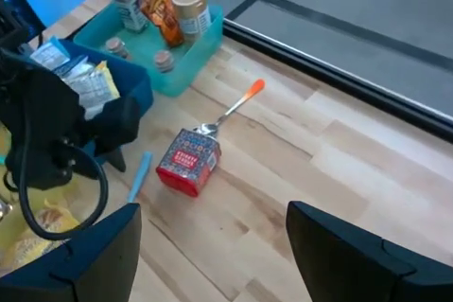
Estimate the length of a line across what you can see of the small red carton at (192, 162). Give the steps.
Physical size ≈ 7.1 cm
Edge pixels: (169, 148), (210, 173)
Apparent size = √((210 − 169)² + (173 − 148)²) = 48 px
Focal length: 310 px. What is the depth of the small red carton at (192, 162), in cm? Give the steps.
Distance from the camera = focal length × physical size / apparent size = 310 × 7.1 / 48 = 45.9 cm
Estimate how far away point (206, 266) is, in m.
0.408
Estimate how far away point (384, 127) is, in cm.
45.0
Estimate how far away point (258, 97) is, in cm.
52.6
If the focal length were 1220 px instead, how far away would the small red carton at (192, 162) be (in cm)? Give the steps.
Distance from the camera = focal length × physical size / apparent size = 1220 × 7.1 / 48 = 180.5 cm
